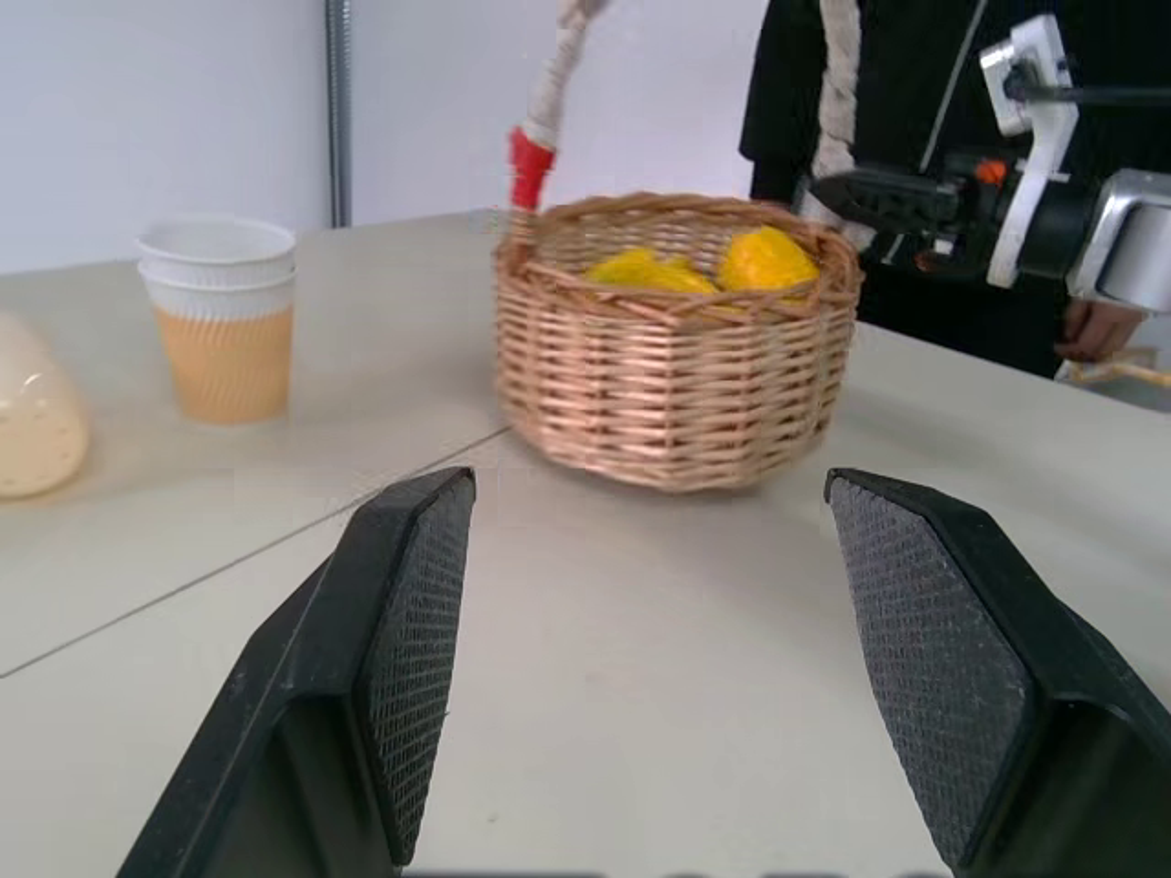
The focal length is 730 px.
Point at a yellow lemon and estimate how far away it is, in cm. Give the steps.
Pixel: (762, 260)
Endpoints: (724, 261), (808, 255)
Size in pixels = sqrt((808 - 724)^2 + (261 - 255)^2) = 84 px
True size ≈ 4.5 cm
Depth = focal length * true size / size in pixels = 730 * 4.5 / 84 = 39.1 cm
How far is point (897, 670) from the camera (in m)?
0.083
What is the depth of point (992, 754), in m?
0.063
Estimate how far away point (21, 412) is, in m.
0.329
